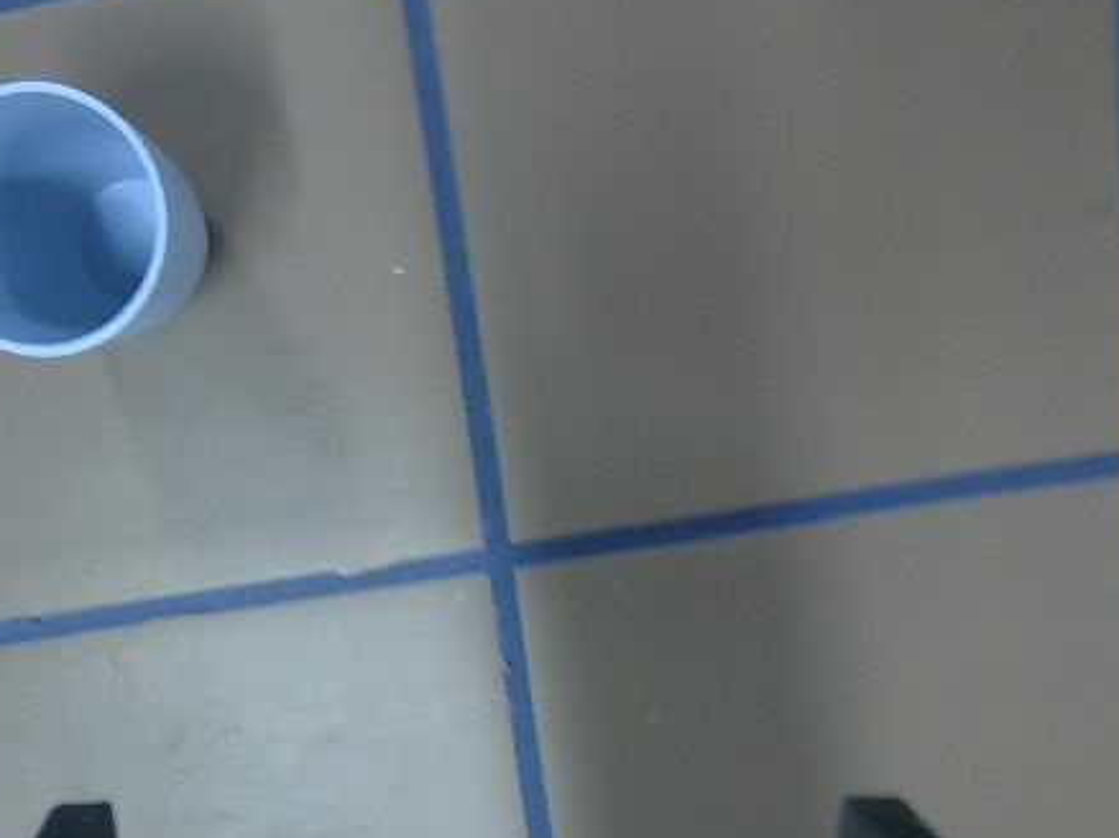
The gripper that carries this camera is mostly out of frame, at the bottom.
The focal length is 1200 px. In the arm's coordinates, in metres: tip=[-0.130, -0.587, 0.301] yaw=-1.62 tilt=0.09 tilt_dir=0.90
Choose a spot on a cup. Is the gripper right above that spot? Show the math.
Cup: at (57, 238)
Where the gripper would land: (491, 512)
Gap right in the image ≈ -0.159 m
Gap up in the image ≈ 0.104 m
Image right, in the arm's axes = (cos(yaw), sin(yaw)) = (cos(-1.62), sin(-1.62)) = (-0.049, -0.999)
Image up, in the arm's axes = (-sin(yaw), cos(yaw)) = (0.999, -0.049)
Move = gap right * image right + gap up * image up = -0.159 * (-0.049, -0.999) + 0.104 * (0.999, -0.049) = (0.112, 0.154) m
Target = tip + move = (-0.130, -0.587) + (0.112, 0.154) = (-0.018, -0.433) m
Distance to move = sqrt(0.112^2 + 0.154^2) = 0.190 m
Lined up (within 0.02 m)? 0.190 >= 0.02, so no
